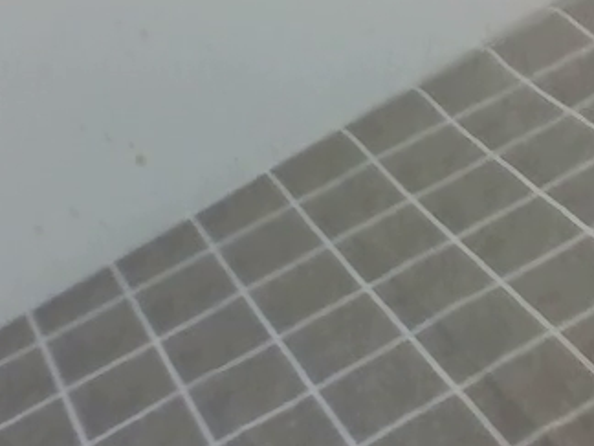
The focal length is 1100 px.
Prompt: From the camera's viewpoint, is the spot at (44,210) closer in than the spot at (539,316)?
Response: No

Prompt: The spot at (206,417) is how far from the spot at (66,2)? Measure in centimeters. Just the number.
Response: 20.3

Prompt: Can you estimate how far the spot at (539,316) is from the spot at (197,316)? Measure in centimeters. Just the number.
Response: 17.0

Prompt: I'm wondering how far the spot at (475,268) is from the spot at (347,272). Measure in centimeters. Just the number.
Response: 6.4

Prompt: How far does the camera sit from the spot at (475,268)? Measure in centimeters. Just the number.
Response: 52.0

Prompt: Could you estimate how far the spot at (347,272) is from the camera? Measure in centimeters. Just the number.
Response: 54.4

